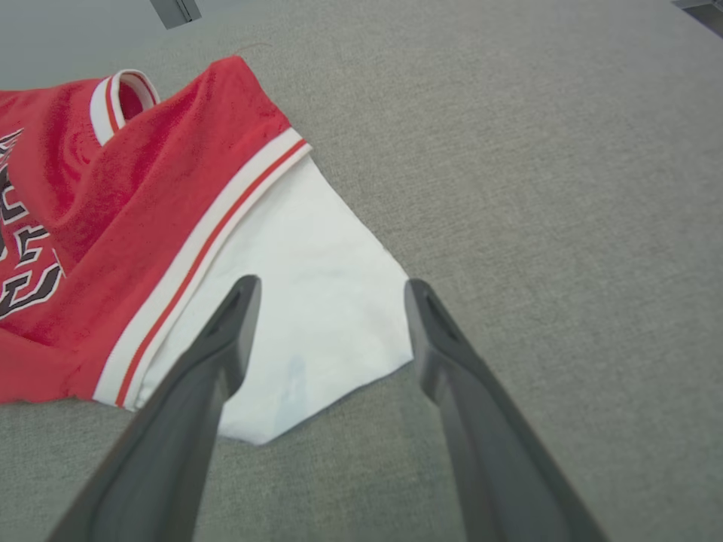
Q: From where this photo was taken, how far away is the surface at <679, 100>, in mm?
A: 204 millimeters.
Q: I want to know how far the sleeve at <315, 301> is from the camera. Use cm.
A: 17.1 centimeters.
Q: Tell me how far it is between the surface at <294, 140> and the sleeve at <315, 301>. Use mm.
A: 89 millimeters.
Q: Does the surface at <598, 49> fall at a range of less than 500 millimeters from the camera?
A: Yes.
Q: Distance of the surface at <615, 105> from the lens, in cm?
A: 20.5 centimeters.
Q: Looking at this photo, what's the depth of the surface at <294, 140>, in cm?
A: 19.5 centimeters.
